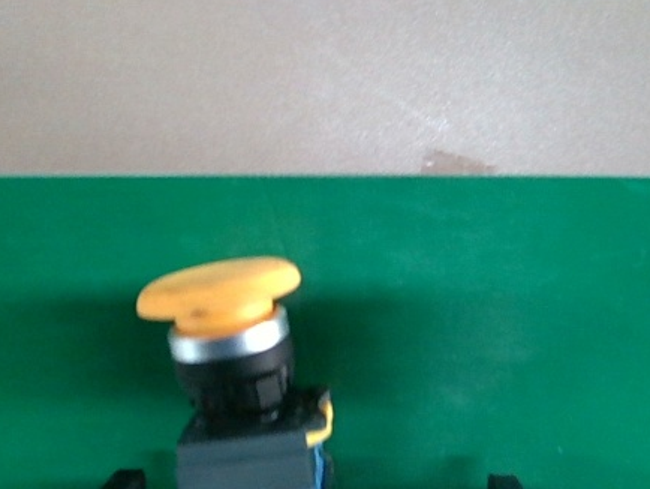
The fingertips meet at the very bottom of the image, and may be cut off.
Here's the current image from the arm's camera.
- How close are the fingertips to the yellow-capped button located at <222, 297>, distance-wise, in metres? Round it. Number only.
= 0.07
